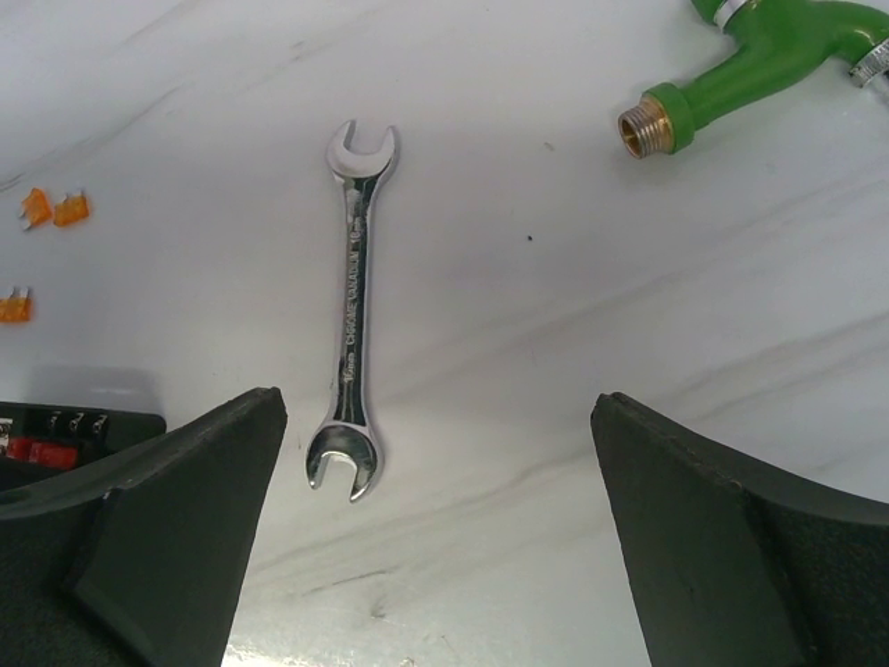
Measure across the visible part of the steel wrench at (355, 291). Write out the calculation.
True size ≈ 13.9 cm
Edge pixels: (344, 461), (364, 154)
Size in the image = √((364 - 344)² + (461 - 154)²) = 308 px
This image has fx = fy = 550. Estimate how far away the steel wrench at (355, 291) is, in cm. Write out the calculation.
Depth = focal length × true size / size in the image = 550 × 13.9 / 308 = 24.8 cm
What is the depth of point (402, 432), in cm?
22.9
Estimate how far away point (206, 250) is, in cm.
26.7
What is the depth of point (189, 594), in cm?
9.6
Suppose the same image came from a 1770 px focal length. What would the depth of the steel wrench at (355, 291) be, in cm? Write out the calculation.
Depth = focal length × true size / size in the image = 1770 × 13.9 / 308 = 79.9 cm
